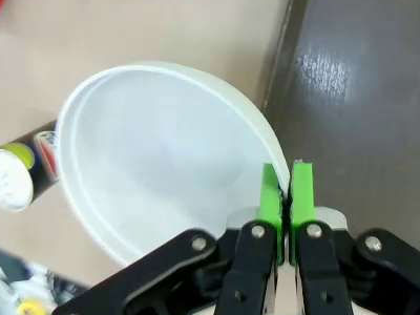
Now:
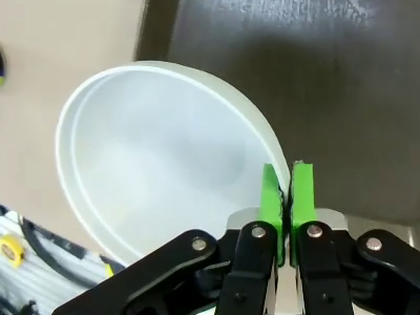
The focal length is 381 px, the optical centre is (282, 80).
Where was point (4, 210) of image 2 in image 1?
[30, 274]
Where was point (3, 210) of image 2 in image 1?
[28, 274]
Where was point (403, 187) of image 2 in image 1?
out of view
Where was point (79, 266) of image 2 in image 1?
out of view
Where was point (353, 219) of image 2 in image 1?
hidden
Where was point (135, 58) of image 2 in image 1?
hidden
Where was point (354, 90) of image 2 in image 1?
[413, 157]
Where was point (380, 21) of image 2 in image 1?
out of view
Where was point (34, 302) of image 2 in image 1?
out of view
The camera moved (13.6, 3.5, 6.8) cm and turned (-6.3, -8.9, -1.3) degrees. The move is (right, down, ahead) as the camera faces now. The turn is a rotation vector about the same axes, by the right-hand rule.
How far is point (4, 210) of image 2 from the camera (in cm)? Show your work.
Match in image 1: (30, 274)
Lens distortion: too large to triangulate
Depth ≈ 53.4 cm
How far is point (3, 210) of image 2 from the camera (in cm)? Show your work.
Match in image 1: (28, 274)
Lens distortion: too large to triangulate
Depth ≈ 53.1 cm
